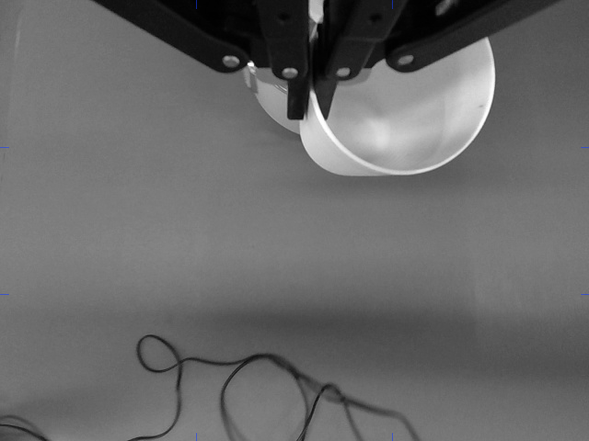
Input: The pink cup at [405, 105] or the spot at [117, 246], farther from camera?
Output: the spot at [117, 246]
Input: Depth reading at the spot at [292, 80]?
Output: 126 mm
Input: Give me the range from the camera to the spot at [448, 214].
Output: 558 mm
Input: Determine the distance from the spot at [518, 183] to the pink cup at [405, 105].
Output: 460 mm
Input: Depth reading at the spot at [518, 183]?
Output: 560 mm
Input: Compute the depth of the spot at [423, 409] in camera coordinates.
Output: 520 mm
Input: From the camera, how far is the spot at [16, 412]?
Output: 541 mm
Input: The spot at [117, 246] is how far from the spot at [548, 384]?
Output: 690 mm
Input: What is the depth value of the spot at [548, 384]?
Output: 518 mm
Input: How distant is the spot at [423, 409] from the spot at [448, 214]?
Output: 295 mm
